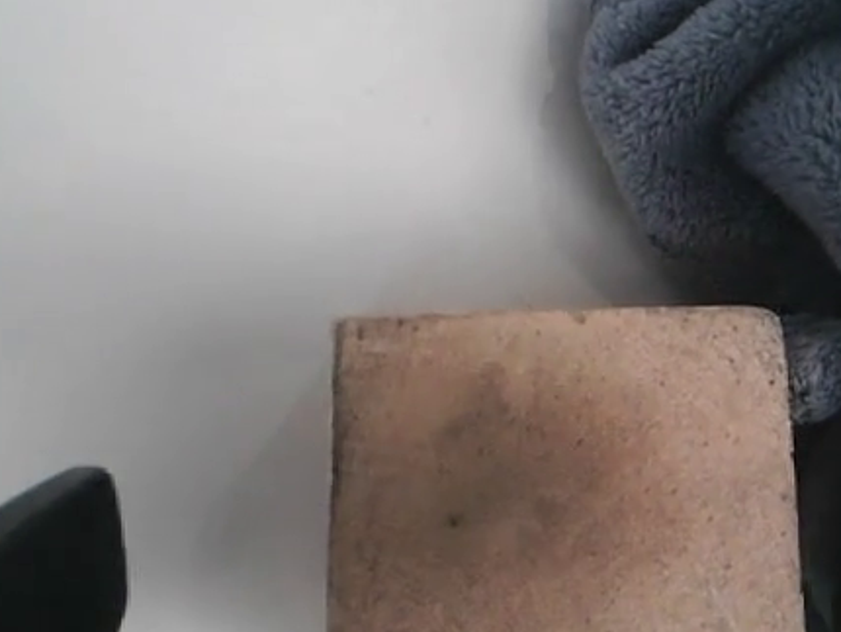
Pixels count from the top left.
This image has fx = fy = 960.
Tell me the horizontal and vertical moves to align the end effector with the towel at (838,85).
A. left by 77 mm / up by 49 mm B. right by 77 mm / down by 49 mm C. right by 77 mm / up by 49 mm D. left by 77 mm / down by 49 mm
C
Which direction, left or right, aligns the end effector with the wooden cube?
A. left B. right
B
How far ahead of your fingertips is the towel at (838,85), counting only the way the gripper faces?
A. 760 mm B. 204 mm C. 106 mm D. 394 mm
C
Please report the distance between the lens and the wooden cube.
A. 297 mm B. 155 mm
B
